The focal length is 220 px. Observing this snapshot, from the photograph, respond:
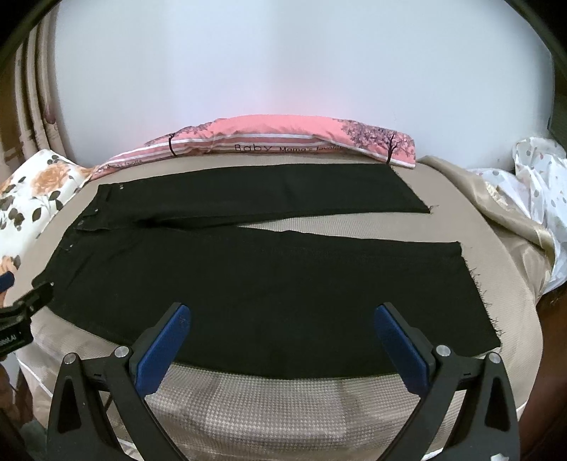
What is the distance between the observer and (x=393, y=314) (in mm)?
92

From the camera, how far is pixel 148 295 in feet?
0.73

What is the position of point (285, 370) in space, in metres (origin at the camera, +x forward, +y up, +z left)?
(0.170, -0.115, -0.002)

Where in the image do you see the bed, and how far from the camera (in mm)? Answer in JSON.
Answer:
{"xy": [283, 400], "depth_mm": 147}

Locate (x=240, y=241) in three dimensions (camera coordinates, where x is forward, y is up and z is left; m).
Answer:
(0.291, -0.001, 0.057)

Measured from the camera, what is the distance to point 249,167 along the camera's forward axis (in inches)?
17.92

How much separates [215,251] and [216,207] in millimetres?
98

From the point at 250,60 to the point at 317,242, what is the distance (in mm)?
585

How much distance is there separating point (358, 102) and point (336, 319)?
0.63 meters

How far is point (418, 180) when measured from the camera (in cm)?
43.8

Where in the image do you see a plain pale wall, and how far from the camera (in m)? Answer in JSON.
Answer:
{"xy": [283, 64], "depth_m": 0.485}

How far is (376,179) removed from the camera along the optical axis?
41.9 cm

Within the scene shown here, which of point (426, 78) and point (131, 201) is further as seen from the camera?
point (426, 78)

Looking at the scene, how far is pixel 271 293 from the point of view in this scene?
0.762ft

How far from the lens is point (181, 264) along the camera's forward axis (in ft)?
0.85

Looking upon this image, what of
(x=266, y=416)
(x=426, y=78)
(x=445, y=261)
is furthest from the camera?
(x=426, y=78)

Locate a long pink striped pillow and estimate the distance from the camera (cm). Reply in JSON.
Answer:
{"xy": [269, 138], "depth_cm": 47.3}

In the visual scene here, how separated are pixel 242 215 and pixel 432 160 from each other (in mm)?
557

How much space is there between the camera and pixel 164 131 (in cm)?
63.9

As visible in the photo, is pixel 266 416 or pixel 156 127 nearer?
pixel 266 416
